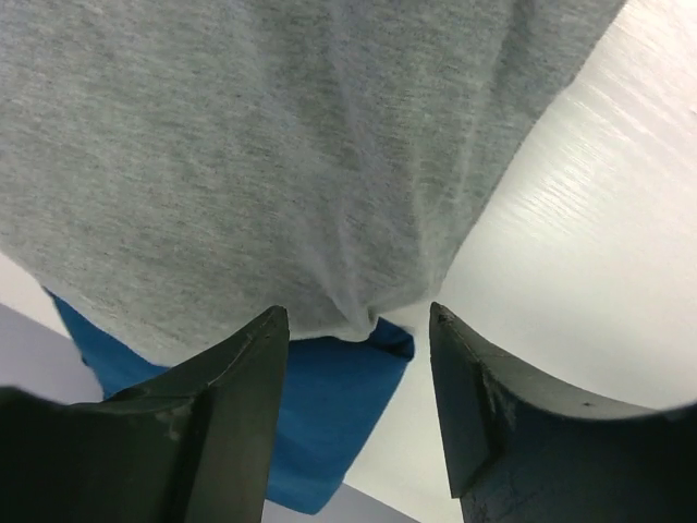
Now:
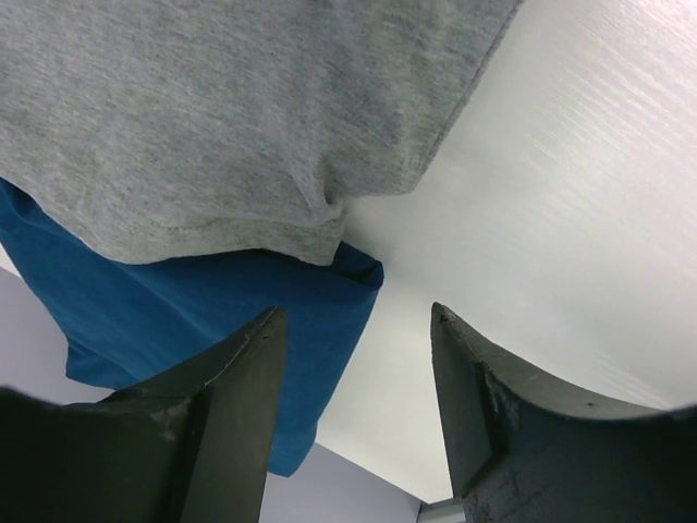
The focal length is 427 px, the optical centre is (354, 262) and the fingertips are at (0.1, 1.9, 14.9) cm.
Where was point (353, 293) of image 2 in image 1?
[386, 363]
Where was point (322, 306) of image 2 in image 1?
[359, 374]
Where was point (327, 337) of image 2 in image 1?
[363, 400]
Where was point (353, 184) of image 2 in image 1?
[384, 291]
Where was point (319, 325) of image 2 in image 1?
[355, 389]
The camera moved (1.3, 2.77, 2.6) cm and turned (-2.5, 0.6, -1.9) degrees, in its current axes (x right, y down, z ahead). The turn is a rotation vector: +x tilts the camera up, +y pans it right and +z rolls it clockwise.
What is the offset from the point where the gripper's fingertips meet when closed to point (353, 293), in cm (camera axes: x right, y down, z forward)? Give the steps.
Same point in image 1: (386, 363)
Lens distortion: small
With the camera's turn undone = (386, 363) rotated by (2.5, -0.6, 1.9) degrees = (378, 344)
Parallax in y = 344 - 293 = 51 px
Pixels from centre = 344 - 262 = 82 px
Depth = (focal length * move down - pixels from centre * move ahead) / parallax = (427 * 2.77 - 82 * 2.6) / 51 = (1182.79 - 213.2) / 51 = 969.59 / 51 = 19.0 cm
Right of the camera = (x - centre x) * depth / focal length = (353 - 354) * 19.0 / 427 = 0.0 cm
Down from the camera = (y - centre y) * depth / focal length = (293 - 262) * 19.0 / 427 = 1.4 cm
From the fingertips = (right, down, depth) - fingertips = (0.0, 1.4, 19.0) - (0.1, 1.9, 14.9) = (-0.1, -0.5, 4.1) cm
Would the fingertips close on that exact spot? no
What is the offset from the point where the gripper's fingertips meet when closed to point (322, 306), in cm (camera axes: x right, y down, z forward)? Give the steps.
Same point in image 1: (359, 374)
Lens distortion: small
With the camera's turn undone = (359, 374) rotated by (2.5, -0.6, 1.9) degrees = (351, 354)
Parallax in y = 354 - 306 = 48 px
Pixels from centre = 354 - 262 = 92 px
Depth = (focal length * move down - pixels from centre * move ahead) / parallax = (427 * 2.77 - 92 * 2.6) / 48 = (1182.79 - 239.2) / 48 = 943.59 / 48 = 19.7 cm
Right of the camera = (x - centre x) * depth / focal length = (322 - 354) * 19.7 / 427 = -1.5 cm
Down from the camera = (y - centre y) * depth / focal length = (306 - 262) * 19.7 / 427 = 2.0 cm
From the fingertips = (right, down, depth) - fingertips = (-1.5, 2.0, 19.7) - (0.1, 1.9, 14.9) = (-1.6, 0.1, 4.8) cm
Would the fingertips close on that exact spot? no
